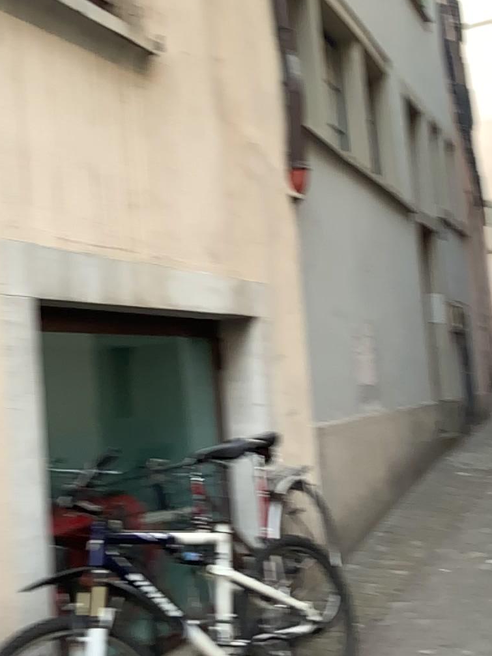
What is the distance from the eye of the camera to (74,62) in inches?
152

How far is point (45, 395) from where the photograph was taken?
187 inches

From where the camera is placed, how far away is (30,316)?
143 inches

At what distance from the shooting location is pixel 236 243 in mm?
4924

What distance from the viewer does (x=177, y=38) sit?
4582 millimetres

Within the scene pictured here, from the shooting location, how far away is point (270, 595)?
3.73 meters

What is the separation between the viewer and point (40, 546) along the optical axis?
4.00 metres
